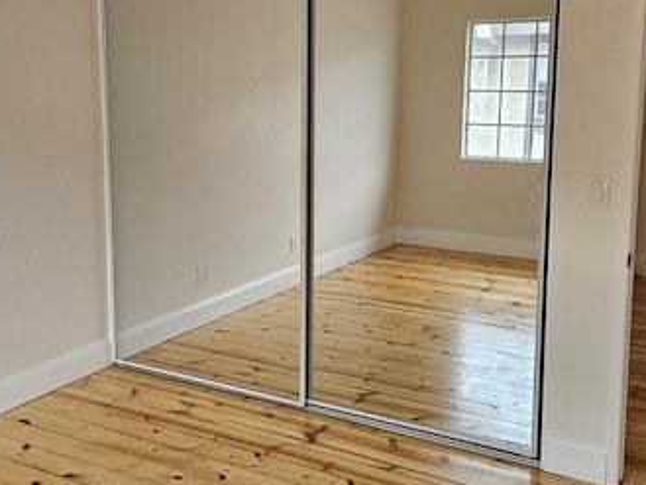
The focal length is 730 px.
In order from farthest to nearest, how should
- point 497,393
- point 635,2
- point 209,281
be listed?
point 209,281 > point 497,393 > point 635,2

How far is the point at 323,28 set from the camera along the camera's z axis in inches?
139

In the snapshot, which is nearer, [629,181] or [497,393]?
[629,181]

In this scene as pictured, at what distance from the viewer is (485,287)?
142 inches

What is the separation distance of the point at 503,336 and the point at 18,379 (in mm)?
2376

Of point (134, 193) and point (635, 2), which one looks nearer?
point (635, 2)

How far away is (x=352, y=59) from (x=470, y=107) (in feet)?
2.17

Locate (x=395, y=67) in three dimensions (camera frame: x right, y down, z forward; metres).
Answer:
(0.36, -0.87, 3.59)

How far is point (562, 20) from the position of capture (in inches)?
110

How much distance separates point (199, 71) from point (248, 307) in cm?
135

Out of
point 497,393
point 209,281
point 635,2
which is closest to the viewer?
point 635,2

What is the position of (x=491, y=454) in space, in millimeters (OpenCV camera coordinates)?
(731, 910, 3251)

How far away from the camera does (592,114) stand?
2.79 metres

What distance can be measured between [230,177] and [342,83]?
85cm

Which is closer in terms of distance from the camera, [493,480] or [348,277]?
[493,480]

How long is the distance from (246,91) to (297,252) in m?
0.91

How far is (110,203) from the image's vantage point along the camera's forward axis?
4.06 m

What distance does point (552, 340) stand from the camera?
303 centimetres

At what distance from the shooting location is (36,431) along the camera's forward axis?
3.45m

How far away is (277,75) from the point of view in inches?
147

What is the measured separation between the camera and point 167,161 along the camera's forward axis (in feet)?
13.3

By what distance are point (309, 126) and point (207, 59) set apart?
0.82 metres

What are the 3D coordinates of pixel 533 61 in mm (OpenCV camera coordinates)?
(888, -765, 3044)
